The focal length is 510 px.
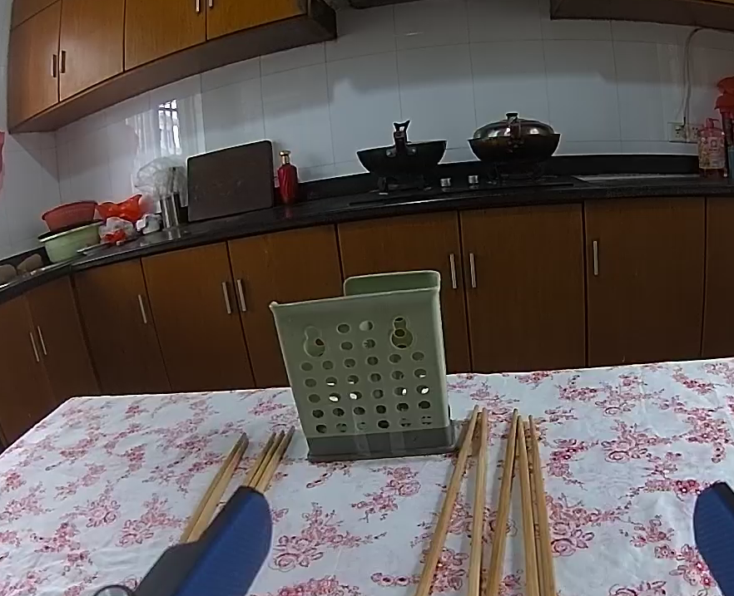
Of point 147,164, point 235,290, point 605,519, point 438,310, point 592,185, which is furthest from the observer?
point 147,164

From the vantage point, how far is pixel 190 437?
0.493m

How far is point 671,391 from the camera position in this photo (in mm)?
428

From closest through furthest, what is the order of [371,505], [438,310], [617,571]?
[617,571] → [371,505] → [438,310]

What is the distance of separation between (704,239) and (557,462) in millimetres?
1359

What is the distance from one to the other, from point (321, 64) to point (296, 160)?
1.376 feet

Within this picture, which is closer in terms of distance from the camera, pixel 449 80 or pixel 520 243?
pixel 520 243

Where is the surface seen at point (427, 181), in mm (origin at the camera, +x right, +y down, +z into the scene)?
(195, -398, 1707)

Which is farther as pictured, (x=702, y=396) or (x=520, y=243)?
(x=520, y=243)

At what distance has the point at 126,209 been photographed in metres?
2.177

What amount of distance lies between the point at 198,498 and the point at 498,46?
1.965 metres

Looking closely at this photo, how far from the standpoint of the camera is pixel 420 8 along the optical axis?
1851mm

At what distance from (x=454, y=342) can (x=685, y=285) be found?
0.765 meters

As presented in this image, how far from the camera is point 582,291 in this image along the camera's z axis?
1.457 meters

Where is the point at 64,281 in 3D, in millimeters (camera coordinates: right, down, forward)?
(-1203, -94, 1757)

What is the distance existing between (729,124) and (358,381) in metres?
2.028

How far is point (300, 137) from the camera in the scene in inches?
81.27

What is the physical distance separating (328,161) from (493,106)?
2.281 ft

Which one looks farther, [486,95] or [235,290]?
[486,95]

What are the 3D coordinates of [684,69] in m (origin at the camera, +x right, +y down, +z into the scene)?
(1.246, -1.008, 1.678)

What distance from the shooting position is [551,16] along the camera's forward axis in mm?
1750

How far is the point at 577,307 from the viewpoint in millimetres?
1473

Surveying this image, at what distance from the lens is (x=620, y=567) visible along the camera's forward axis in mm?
237
